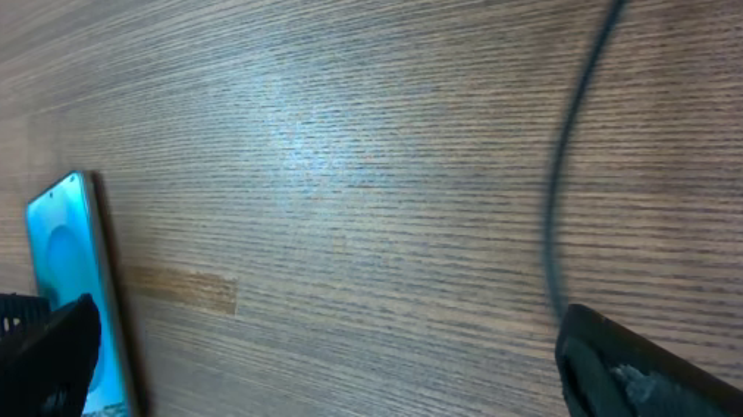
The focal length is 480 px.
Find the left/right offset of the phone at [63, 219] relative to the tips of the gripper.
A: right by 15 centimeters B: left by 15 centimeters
B
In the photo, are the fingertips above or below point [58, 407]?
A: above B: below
A
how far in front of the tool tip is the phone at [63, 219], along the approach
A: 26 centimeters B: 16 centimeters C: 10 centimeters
B
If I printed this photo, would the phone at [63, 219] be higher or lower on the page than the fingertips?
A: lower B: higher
B
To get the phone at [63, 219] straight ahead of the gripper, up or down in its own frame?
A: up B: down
B
